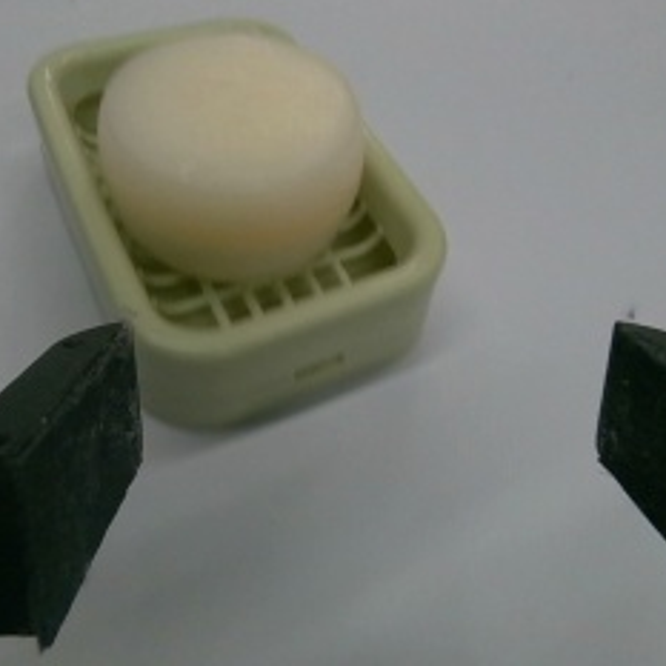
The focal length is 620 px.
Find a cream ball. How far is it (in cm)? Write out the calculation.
Location: (230, 118)
Edges: (98, 157), (361, 157)
Size in the image = 361 - 98 = 263 px
Real size ≈ 6.3 cm
Depth = focal length * real size / size in the image = 620 * 6.3 / 263 = 14.9 cm
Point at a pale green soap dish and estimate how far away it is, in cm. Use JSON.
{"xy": [241, 347], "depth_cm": 13.4}
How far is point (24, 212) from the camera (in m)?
0.187
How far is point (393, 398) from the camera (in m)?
0.162
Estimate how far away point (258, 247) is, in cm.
14.4
